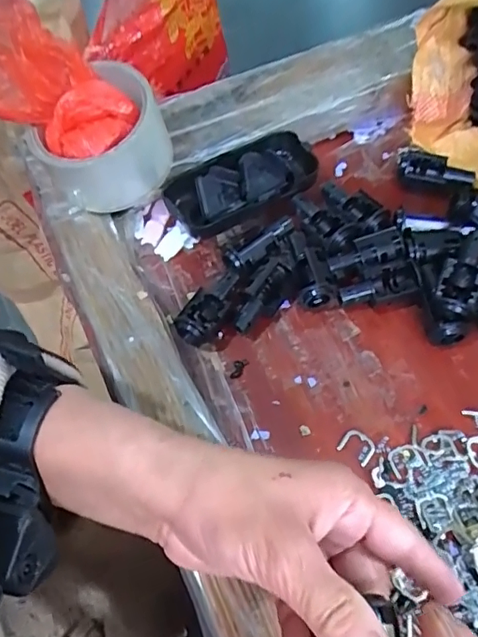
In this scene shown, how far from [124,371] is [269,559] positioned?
16.8cm

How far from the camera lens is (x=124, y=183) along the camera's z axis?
0.353 m

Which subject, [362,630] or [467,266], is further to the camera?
[467,266]

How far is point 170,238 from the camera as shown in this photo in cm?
38.2

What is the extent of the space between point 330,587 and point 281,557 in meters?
0.019

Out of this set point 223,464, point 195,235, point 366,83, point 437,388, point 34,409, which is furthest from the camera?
point 366,83

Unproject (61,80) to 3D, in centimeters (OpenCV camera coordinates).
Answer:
(-11.3, -15.1, 34.6)

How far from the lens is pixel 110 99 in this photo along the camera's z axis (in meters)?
0.346

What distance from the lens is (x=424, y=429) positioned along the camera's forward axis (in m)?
0.312

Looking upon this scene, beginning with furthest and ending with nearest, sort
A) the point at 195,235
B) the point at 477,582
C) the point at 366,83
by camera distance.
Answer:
the point at 366,83
the point at 195,235
the point at 477,582

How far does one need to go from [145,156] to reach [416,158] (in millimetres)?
199

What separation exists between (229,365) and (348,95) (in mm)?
234

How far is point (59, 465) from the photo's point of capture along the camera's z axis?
21.9 cm

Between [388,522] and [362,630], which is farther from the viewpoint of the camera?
[388,522]

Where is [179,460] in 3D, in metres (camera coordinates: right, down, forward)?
(-0.023, 0.055, 0.203)

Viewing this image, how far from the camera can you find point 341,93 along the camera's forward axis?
16.37 inches

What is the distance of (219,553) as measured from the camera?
188 mm

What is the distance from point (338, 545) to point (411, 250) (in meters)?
0.211

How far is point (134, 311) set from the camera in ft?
1.112

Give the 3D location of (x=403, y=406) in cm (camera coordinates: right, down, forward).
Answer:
(10.0, 5.4, 32.1)

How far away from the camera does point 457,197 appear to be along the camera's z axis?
377 millimetres

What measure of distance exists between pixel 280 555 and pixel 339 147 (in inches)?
13.39

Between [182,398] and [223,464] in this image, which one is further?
[182,398]
